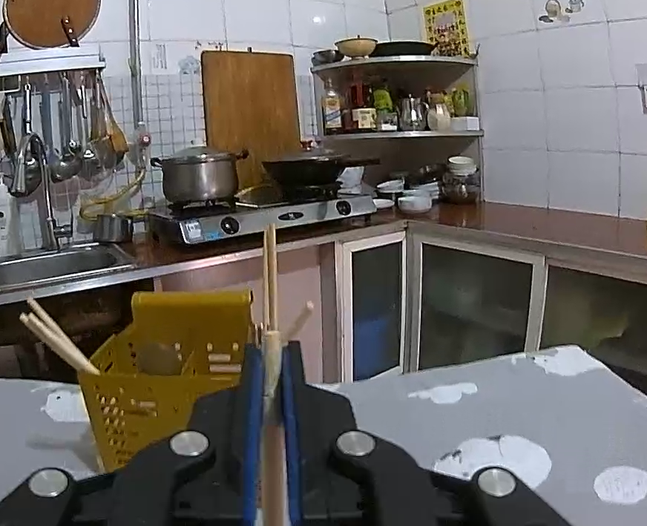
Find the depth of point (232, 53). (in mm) 1688 mm
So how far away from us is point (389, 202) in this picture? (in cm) 187.7 cm
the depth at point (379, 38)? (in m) 2.163 m
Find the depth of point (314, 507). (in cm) 7.1 cm
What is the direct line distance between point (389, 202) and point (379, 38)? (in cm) 94.9 cm
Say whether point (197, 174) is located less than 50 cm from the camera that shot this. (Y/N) N
